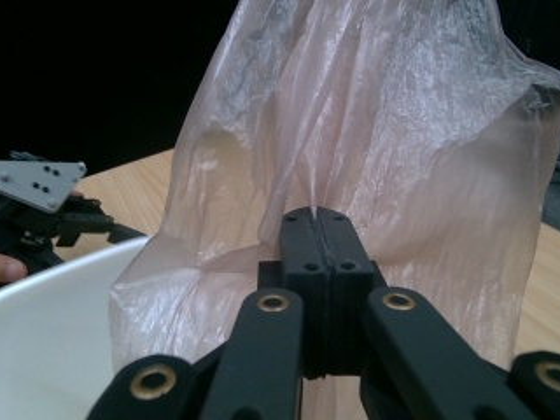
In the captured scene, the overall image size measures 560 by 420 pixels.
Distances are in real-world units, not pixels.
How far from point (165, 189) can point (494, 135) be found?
1.459ft

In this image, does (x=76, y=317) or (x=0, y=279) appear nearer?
(x=76, y=317)

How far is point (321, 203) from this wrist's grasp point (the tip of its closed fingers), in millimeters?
23

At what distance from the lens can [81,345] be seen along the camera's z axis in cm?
21.7

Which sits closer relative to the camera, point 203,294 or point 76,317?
point 203,294

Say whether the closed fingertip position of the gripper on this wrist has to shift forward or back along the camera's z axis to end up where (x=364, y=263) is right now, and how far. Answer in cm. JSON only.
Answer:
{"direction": "back", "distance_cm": 3.2}

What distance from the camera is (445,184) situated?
0.448 feet

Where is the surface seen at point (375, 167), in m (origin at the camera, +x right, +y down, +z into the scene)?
(0.036, -0.016, 0.144)

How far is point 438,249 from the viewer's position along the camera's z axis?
0.433 feet

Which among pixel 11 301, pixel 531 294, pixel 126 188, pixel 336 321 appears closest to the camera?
pixel 336 321

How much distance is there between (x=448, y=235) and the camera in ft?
0.436

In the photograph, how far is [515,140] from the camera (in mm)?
142

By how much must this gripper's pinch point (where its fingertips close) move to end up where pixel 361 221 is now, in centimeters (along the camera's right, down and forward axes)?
(2.1, -0.2, 2.3)

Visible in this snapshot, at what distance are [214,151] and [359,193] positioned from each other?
6.1cm

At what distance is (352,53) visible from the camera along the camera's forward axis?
0.155 meters

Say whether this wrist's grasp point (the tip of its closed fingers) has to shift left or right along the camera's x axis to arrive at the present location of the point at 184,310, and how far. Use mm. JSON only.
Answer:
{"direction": "left", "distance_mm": 40}

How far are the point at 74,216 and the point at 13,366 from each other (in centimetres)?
18.8

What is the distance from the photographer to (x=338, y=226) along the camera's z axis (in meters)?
0.101

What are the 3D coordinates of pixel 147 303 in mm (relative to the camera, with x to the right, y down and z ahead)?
(-47, 33, 135)

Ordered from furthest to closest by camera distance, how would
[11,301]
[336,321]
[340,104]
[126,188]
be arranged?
[126,188], [11,301], [340,104], [336,321]

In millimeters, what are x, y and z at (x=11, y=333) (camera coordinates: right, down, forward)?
(-136, 62, 190)

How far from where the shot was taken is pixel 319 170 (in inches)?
5.44

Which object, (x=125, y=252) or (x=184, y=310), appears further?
(x=125, y=252)

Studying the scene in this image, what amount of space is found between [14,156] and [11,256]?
80 millimetres

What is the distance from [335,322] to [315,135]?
8.2 centimetres

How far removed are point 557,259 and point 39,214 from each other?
516 mm

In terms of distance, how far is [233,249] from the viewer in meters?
0.145
